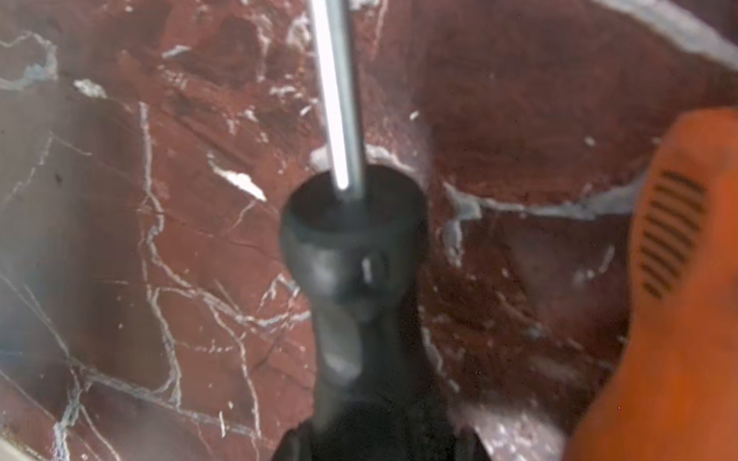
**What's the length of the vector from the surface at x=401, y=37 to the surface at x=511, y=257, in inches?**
1.7

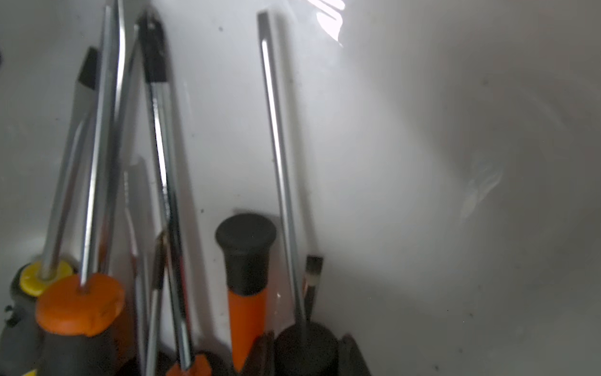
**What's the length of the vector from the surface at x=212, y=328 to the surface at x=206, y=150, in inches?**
2.3

